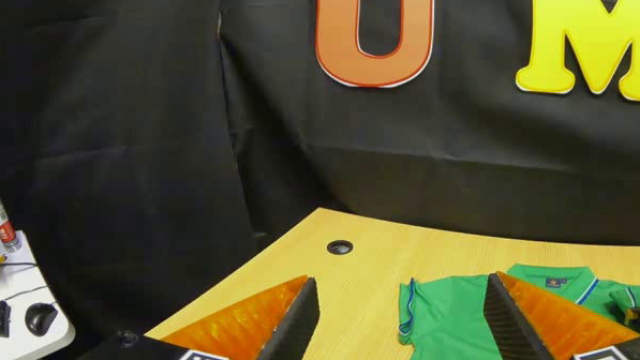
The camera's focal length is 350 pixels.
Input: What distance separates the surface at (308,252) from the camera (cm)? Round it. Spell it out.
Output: sixty-eight centimetres
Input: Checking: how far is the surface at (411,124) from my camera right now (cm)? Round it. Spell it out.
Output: sixty-seven centimetres
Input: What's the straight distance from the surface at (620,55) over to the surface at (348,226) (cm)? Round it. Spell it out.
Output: sixty-nine centimetres
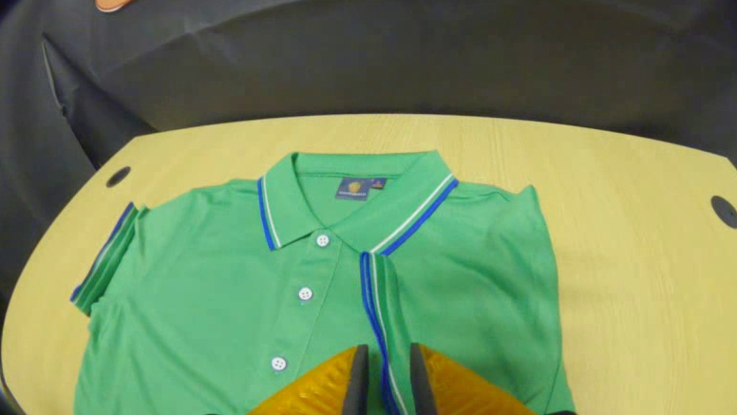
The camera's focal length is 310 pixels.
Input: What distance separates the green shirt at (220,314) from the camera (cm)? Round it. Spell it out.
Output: eighteen centimetres
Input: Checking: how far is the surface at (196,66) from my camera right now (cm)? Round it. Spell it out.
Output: thirty-seven centimetres
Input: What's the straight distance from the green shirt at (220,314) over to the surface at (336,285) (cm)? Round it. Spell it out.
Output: nine centimetres
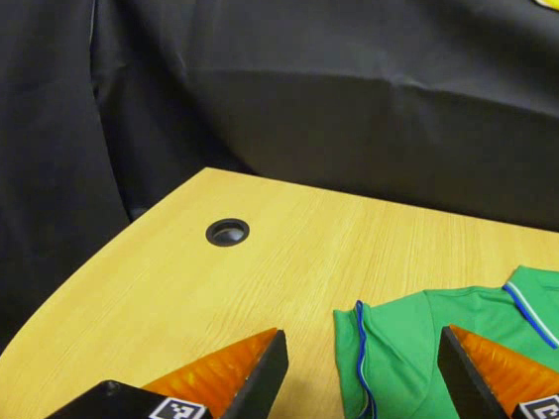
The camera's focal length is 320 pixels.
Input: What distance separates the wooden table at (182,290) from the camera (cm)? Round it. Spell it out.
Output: thirty centimetres
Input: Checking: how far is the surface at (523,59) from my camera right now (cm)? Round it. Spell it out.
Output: twenty-five centimetres
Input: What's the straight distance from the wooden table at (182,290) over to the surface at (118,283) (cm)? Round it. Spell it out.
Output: eight centimetres
